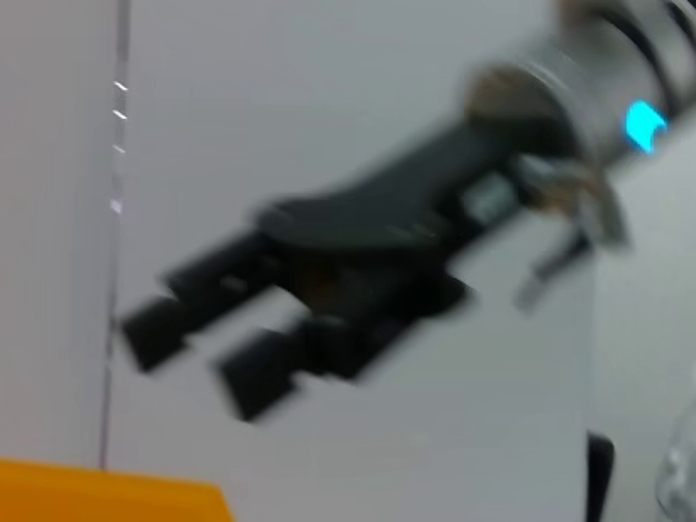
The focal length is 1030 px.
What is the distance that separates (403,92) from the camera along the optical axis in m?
0.811

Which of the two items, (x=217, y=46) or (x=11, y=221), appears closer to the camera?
(x=11, y=221)

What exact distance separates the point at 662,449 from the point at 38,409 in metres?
1.949

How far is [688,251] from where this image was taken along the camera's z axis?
2.433 m

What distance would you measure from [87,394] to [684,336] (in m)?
1.878

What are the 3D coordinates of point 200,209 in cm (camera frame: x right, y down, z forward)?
(-12.1, -4.2, 84.5)

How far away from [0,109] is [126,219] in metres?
0.163

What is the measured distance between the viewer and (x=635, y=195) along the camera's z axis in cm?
246.5

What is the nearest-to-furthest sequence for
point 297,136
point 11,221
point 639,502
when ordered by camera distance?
point 11,221 < point 297,136 < point 639,502

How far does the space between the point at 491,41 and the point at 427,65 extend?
0.170 feet

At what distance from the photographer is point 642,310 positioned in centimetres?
245.7

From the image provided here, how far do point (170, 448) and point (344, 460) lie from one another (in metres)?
0.148

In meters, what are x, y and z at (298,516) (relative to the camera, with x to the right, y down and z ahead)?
(-0.039, 0.205, 0.824)

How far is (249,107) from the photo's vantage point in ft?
2.747

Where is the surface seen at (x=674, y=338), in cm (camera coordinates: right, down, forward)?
(76.8, 18.2, 243.6)

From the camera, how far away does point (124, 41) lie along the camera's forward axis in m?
0.862

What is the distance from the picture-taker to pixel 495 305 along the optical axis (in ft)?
2.604

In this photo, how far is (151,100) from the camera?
0.856 m

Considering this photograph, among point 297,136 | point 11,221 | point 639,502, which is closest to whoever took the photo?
point 11,221

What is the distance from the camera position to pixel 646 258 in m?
2.457

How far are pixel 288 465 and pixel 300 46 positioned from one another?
336 millimetres

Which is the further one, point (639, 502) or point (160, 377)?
point (639, 502)
